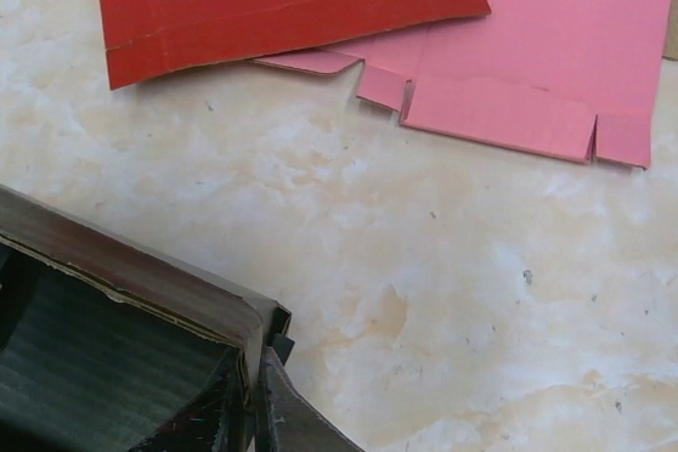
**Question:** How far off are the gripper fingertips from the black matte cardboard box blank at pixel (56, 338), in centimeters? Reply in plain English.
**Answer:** The distance from the fingertips to the black matte cardboard box blank at pixel (56, 338) is 10.1 cm.

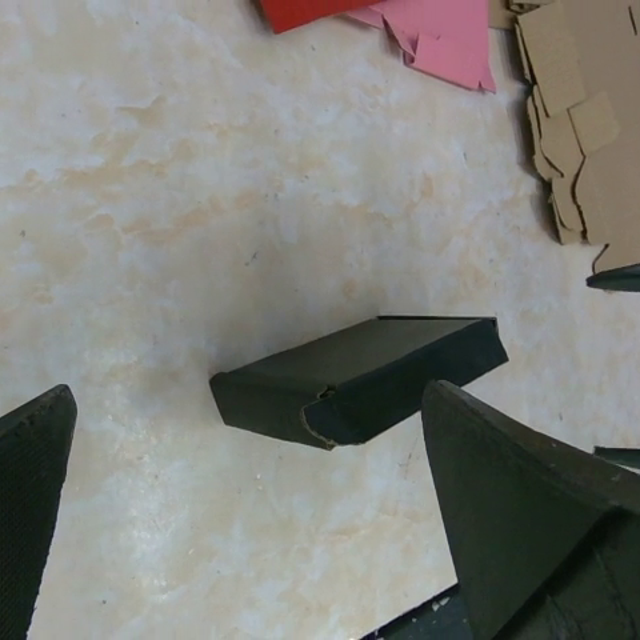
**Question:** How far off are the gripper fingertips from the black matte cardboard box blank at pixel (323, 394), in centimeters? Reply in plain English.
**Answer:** The distance from the fingertips to the black matte cardboard box blank at pixel (323, 394) is 9.0 cm.

